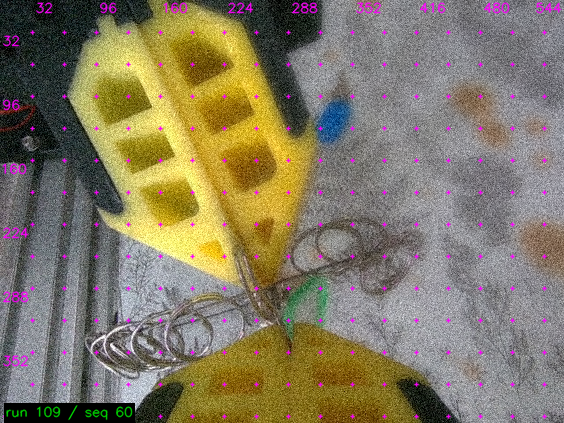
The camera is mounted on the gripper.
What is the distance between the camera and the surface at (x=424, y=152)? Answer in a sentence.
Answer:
Along the camera's viewing axis, the surface at (x=424, y=152) is 11.4 in out.
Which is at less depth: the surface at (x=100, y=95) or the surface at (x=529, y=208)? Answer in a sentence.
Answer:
In the depth comparison of the surface at (x=100, y=95) and the surface at (x=529, y=208), the closer one is the surface at (x=100, y=95).
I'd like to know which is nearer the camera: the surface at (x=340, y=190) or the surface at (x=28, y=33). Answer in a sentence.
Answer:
Weighing the surface at (x=340, y=190) against the surface at (x=28, y=33) for camera distance, the nearer is the surface at (x=28, y=33).
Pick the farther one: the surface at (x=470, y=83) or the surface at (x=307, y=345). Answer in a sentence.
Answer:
Of the surface at (x=470, y=83) and the surface at (x=307, y=345), the camera is farther from the surface at (x=470, y=83).
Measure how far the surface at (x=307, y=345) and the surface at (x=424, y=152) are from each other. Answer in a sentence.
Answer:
distance from the surface at (x=307, y=345) to the surface at (x=424, y=152) is roughly 10.0 in
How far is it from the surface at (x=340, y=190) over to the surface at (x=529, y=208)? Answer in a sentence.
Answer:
The estimated distance from the surface at (x=529, y=208) to the surface at (x=340, y=190) is 5.7 in.
